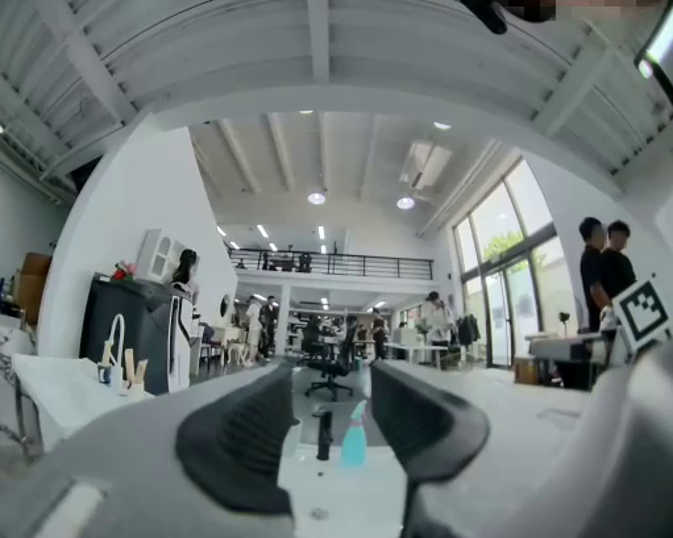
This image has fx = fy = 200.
I need to know: is the point at (353, 404) nearer the camera than the point at (245, 333) is? yep
Give me the depth of the point at (265, 208). Round it. 679 centimetres
How far apart are the point at (457, 184) and the bottle near (353, 437) in real space, point to point? Round it. 580 centimetres
